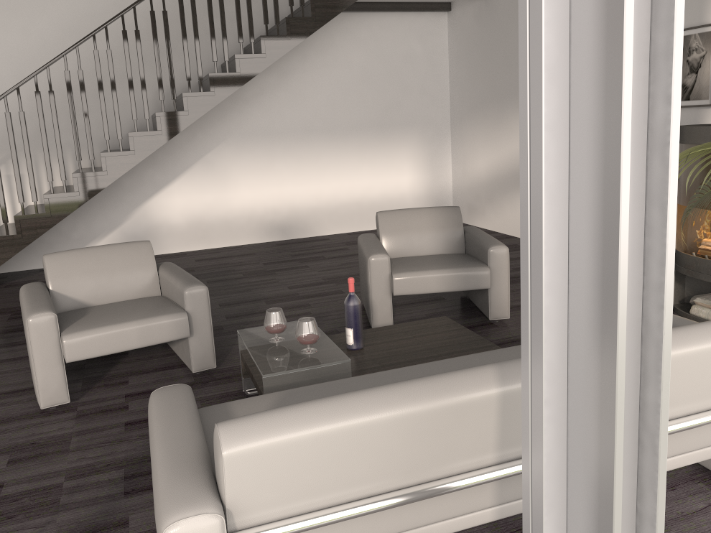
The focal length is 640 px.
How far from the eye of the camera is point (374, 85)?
7872mm

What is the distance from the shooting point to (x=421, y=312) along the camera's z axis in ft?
15.3

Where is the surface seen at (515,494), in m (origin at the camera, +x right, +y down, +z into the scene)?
(0.47, 0.68, 1.92)

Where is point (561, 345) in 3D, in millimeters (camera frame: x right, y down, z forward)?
(389, 149, 1210)

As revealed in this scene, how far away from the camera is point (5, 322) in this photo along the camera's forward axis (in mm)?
5012

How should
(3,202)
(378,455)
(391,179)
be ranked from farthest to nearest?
(391,179) → (3,202) → (378,455)

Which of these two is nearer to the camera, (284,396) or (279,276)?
(284,396)

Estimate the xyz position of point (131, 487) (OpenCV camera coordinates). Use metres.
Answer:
(-0.90, 0.89, 2.58)

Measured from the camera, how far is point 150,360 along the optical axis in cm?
399

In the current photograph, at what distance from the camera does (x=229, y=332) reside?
4434mm

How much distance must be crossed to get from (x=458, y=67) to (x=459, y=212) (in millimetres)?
3782

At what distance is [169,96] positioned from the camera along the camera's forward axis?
7101mm

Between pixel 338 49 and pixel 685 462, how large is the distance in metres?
6.53

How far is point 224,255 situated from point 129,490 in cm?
472

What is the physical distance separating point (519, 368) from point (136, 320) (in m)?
2.32

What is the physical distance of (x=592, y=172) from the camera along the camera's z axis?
42.7 inches

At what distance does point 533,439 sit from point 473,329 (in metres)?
2.98

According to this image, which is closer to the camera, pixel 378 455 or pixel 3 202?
pixel 378 455

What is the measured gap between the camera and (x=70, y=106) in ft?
19.4

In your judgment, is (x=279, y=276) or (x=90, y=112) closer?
(x=279, y=276)

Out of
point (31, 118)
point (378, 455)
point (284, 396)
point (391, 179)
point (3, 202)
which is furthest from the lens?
point (391, 179)

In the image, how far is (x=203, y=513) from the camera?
1472 millimetres

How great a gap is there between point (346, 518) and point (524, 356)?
70 cm
